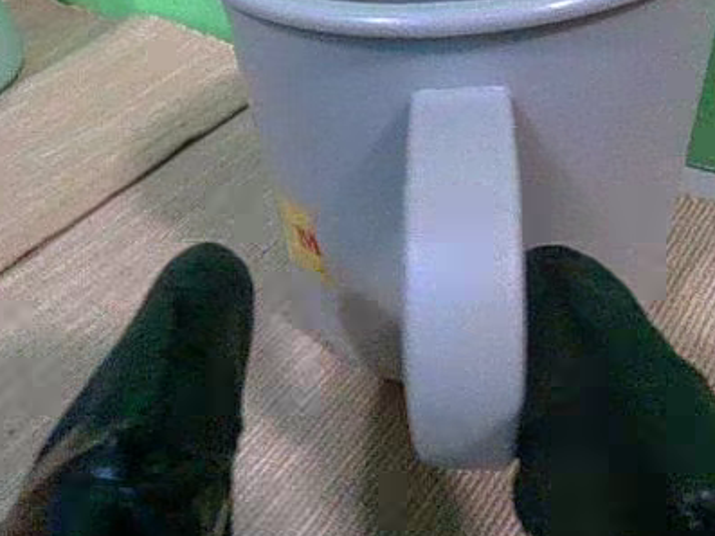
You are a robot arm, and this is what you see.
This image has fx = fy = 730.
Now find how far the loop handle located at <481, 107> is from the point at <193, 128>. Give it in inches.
6.9 in
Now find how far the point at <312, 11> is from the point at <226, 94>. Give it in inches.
7.0 in
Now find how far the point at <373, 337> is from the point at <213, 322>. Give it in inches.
2.5 in
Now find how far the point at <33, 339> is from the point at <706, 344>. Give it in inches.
6.3 in
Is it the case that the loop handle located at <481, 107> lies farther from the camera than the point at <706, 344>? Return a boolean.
false
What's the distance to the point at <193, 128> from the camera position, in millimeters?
250 mm
